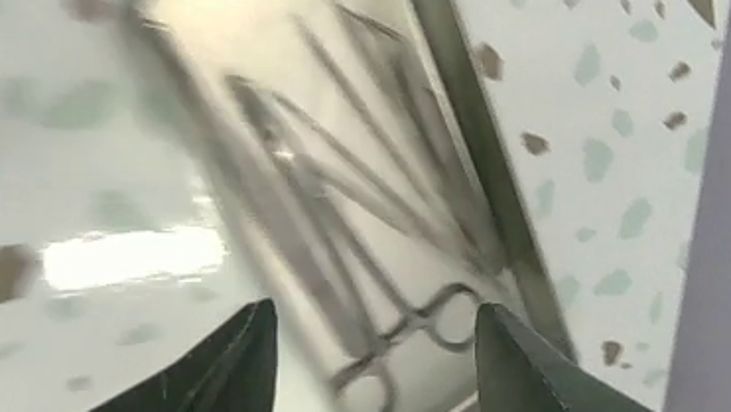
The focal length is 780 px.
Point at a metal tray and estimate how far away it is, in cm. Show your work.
Pixel: (302, 30)
Opposite edges: (249, 249), (498, 140)
Size in the image = √((498 − 249)² + (249 − 140)²) = 272 px
Physical size ≈ 9.0 cm
Depth = focal length × physical size / size in the image = 780 × 9.0 / 272 = 25.8 cm
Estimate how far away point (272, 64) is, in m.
0.236
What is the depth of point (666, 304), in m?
0.352
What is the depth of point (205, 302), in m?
0.251
